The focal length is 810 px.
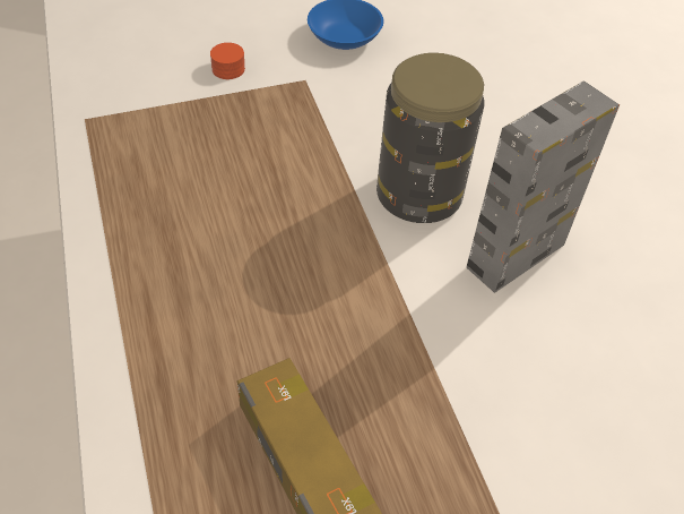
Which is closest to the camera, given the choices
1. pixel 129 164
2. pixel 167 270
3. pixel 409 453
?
pixel 409 453

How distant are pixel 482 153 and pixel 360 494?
41.0cm

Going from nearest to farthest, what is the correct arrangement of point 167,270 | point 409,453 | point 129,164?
point 409,453 < point 167,270 < point 129,164

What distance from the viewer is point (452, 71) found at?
69.5 cm

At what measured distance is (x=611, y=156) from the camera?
84.1 centimetres

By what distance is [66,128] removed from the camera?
2.747 feet

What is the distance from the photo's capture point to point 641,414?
653mm

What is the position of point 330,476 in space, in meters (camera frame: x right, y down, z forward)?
(-0.008, 0.153, 0.565)

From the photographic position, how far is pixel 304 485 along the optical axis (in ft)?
1.84

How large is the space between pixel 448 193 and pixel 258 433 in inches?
11.07

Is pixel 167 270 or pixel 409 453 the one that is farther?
pixel 167 270

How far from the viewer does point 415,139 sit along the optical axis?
0.69m

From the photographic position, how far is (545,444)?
0.63 metres

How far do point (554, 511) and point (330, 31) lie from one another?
23.56 inches

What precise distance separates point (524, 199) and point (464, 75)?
132 mm

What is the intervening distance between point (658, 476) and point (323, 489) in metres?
0.26

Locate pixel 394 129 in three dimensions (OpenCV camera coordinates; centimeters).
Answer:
(4.5, -10.9, 69.9)

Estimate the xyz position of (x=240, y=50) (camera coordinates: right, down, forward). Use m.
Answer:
(-0.113, -0.229, 0.895)

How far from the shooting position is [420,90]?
678 millimetres

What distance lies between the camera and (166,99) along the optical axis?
2.862 feet

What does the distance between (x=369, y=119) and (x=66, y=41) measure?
14.56 inches

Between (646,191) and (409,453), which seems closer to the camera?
(409,453)
